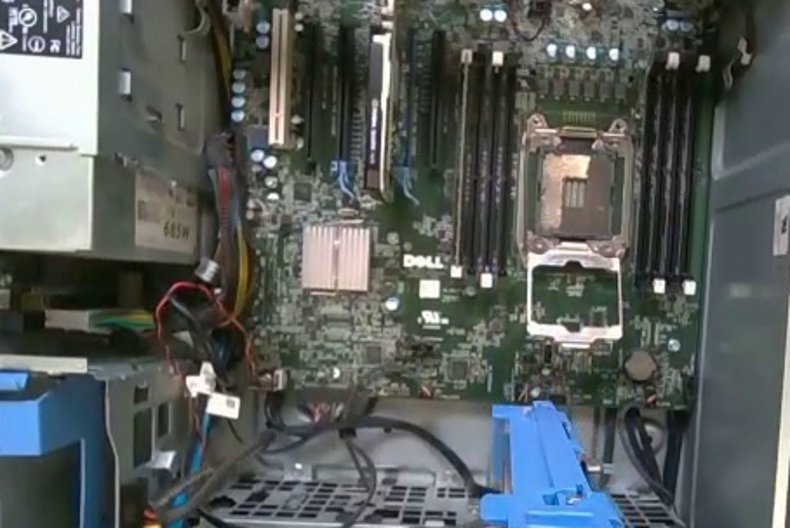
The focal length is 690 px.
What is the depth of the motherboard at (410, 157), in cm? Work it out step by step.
True size ≈ 31.2 cm
Opposite edges: (244, 149), (706, 173)
Size in the image = sqrt((706 - 244)^2 + (173 - 149)^2) = 463 px
Distance = focal length * true size / size in the image = 690 * 31.2 / 463 = 46.5 cm
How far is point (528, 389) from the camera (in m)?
0.47
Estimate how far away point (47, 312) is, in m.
0.36
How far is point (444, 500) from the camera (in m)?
0.45
